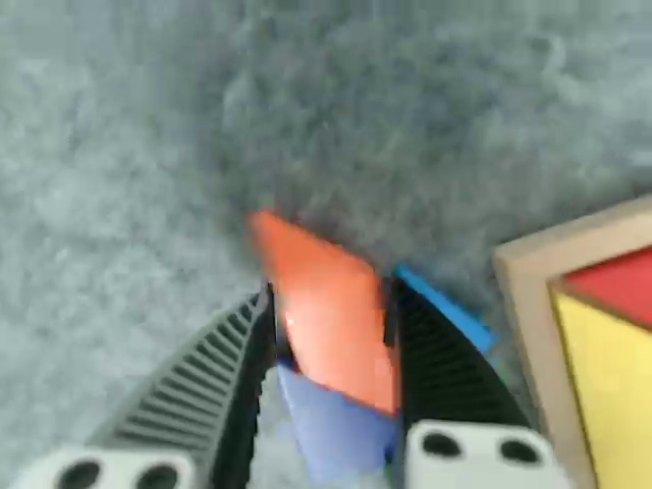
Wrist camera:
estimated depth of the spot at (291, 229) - 0.11 m
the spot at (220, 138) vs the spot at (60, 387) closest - the spot at (220, 138)
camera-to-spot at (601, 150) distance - 0.11 m
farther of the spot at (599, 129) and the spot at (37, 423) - the spot at (37, 423)
